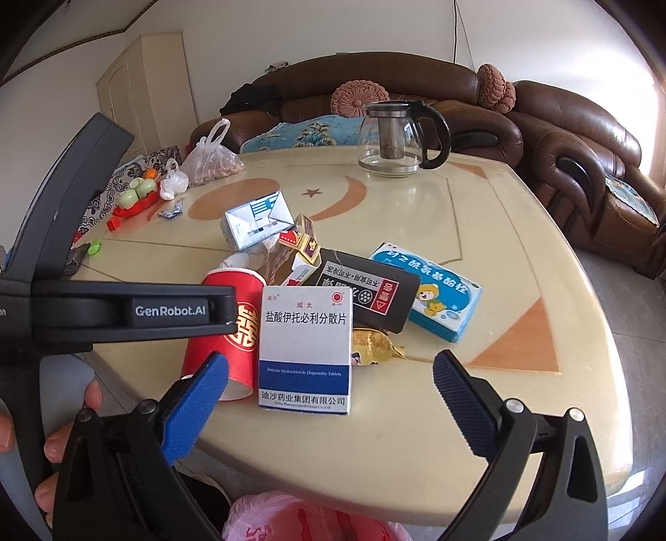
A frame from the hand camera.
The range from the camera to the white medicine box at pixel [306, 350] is 157 millimeters.
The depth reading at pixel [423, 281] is 219 millimeters.
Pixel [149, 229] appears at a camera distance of 441 millimeters.
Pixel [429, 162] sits 437 millimeters from the camera.
